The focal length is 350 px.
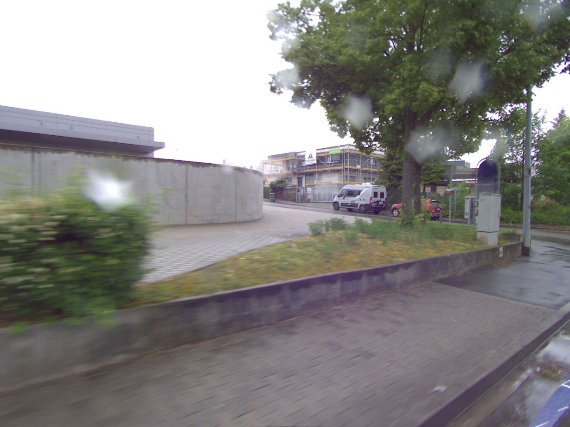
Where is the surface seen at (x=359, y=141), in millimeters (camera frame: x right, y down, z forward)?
(3447, -3192, 16161)

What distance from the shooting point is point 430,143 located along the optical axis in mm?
13190

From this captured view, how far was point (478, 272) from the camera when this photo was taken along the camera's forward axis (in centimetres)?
725

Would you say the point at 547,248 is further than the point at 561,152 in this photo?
No

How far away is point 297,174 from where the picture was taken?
184 ft

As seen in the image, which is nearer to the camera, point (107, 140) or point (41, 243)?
point (41, 243)

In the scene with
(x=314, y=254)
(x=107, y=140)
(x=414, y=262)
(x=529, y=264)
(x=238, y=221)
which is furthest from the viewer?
(x=107, y=140)

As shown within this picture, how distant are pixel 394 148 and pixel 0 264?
1377 cm

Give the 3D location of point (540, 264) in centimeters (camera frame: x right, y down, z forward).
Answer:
(618, 119, 850)

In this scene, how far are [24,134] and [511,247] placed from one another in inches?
1462

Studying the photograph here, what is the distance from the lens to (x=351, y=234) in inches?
279

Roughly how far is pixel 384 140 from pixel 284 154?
43.1 meters

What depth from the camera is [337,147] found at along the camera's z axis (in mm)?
48042

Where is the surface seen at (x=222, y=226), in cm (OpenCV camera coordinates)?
(-226, 45, 1273)

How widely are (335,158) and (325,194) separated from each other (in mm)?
4955

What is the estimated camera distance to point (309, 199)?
4713 centimetres

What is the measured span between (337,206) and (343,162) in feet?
51.9

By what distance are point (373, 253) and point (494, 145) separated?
27.6 m

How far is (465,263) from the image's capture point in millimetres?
7359

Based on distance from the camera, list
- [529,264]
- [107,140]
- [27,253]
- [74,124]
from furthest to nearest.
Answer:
[74,124]
[107,140]
[529,264]
[27,253]

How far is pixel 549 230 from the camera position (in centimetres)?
2182

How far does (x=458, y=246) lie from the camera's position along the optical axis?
805 centimetres

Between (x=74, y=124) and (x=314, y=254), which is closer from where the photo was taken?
(x=314, y=254)
